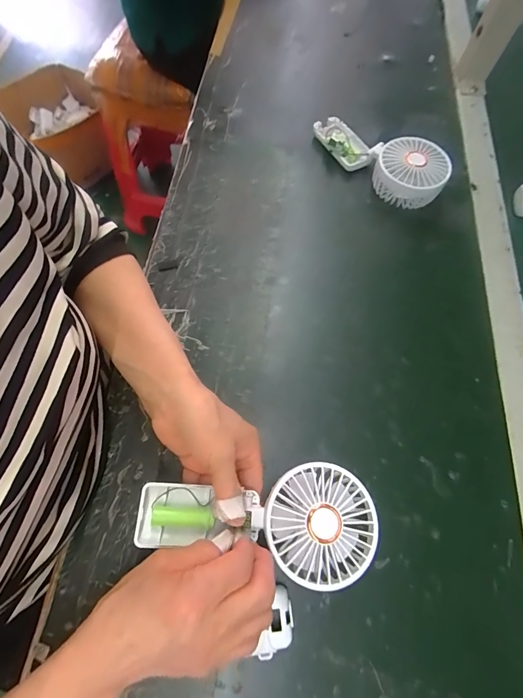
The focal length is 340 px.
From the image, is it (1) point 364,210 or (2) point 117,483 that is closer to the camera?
(2) point 117,483

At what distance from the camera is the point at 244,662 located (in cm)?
26.3

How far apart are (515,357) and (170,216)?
0.425 metres

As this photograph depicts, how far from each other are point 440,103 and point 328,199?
29.5 centimetres

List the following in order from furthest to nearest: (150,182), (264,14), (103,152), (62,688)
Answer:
(150,182)
(103,152)
(264,14)
(62,688)

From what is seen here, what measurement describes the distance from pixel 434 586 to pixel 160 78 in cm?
112.0

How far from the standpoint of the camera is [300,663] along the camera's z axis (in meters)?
0.262

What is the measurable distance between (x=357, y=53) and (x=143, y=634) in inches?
32.09

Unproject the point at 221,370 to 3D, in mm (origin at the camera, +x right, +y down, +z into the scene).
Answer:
(-41, 22, 349)

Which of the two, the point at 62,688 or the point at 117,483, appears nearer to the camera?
the point at 62,688

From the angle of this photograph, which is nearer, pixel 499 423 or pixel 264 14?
pixel 499 423

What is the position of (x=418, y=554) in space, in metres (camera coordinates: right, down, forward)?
(0.136, 0.178, 0.295)

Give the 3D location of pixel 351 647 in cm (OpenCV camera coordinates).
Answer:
(7.1, 23.5, 26.9)

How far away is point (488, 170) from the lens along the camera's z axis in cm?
47.2

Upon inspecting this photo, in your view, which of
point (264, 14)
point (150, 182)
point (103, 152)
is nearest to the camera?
point (264, 14)

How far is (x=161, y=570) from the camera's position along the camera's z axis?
0.717 ft

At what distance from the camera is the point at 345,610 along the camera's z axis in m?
0.275

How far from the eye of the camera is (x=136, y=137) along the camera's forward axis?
1.195 meters

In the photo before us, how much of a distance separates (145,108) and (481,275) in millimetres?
916

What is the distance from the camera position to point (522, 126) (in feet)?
2.659

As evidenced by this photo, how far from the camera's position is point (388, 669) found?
26.6cm

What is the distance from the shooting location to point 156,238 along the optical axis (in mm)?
410

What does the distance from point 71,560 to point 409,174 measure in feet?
1.747
